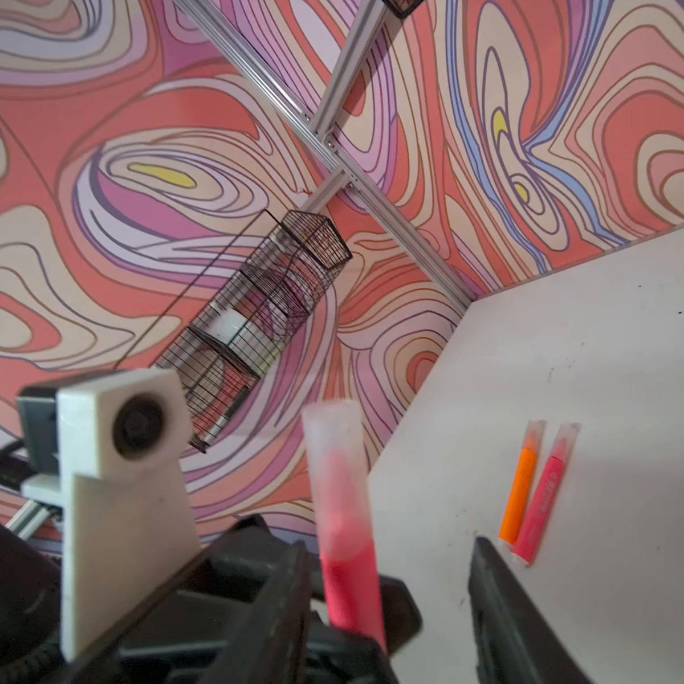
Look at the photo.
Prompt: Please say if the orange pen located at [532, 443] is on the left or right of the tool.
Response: Right.

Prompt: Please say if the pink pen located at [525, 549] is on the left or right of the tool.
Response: Right.

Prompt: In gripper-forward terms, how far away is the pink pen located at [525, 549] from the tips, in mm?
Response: Around 168 millimetres.

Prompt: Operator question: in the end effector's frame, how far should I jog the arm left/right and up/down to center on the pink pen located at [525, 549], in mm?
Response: Right 122 millimetres and down 221 millimetres.

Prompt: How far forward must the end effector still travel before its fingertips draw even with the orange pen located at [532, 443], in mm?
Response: Around 265 millimetres.

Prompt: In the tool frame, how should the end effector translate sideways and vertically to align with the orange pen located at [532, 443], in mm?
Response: Right 156 millimetres and down 190 millimetres.

